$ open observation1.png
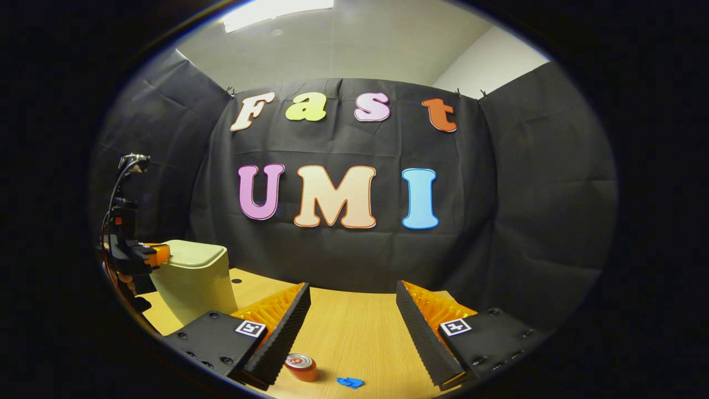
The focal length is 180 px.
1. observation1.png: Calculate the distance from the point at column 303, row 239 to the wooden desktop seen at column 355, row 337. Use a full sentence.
The point at column 303, row 239 and the wooden desktop seen at column 355, row 337 sit about 52.1 cm from each other.
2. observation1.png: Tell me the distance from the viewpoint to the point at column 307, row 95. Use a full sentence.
The camera is separated from the point at column 307, row 95 by 83.4 cm.
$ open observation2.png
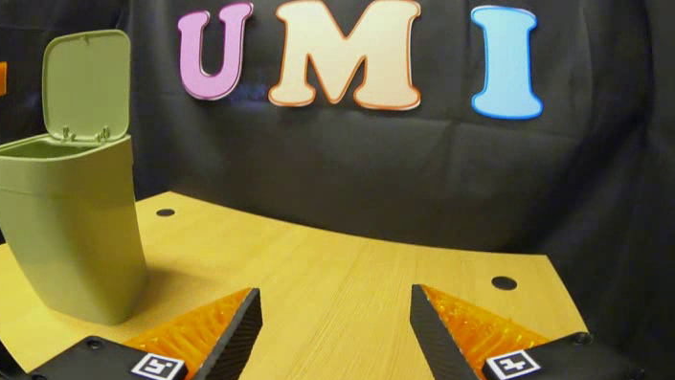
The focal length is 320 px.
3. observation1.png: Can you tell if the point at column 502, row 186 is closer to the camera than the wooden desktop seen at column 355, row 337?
No
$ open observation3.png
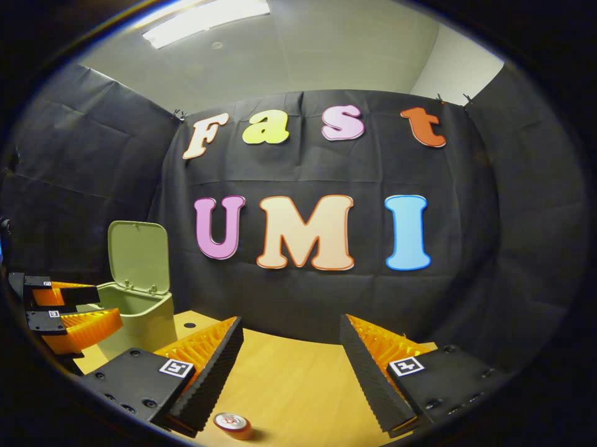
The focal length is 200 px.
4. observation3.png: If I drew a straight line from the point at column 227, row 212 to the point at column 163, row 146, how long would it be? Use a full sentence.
As the crow flies, the point at column 227, row 212 to the point at column 163, row 146 is 84.7 cm.
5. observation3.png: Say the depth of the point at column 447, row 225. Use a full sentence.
The distance between the lens and the point at column 447, row 225 is 57.9 cm.
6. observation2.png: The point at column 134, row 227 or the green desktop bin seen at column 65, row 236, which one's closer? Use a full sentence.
Of the two, the green desktop bin seen at column 65, row 236 and the point at column 134, row 227, the one nearest the camera is the green desktop bin seen at column 65, row 236.
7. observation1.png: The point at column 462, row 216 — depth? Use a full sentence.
The point at column 462, row 216 sits 70.4 cm from the camera.
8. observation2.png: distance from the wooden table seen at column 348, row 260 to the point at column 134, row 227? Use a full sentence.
The segment joining the wooden table seen at column 348, row 260 and the point at column 134, row 227 has a length of 40.6 cm.
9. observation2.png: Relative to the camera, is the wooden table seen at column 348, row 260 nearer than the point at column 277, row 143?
Yes
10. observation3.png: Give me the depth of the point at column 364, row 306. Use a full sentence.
The photo places the point at column 364, row 306 at a depth of 61.5 cm.
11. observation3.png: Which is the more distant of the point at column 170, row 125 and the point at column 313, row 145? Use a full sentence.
Comparing the point at column 170, row 125 with the point at column 313, row 145, the object at greater depth is the point at column 170, row 125.
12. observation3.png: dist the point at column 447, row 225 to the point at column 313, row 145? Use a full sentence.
Measured in 3D, the distance from the point at column 447, row 225 to the point at column 313, row 145 is 62.3 cm.
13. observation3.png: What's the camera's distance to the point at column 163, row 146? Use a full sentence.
Relative to the camera, the point at column 163, row 146 sits at a depth of 108.0 cm.
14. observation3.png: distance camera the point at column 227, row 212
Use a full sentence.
The distance between the camera and the point at column 227, row 212 comes out to 84.6 cm.
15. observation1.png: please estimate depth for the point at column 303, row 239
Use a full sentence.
The point at column 303, row 239 lies at roughly 79.6 cm from the camera.
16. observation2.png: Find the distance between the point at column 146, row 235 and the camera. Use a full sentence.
The camera sees the point at column 146, row 235 at a depth of 61.5 cm.
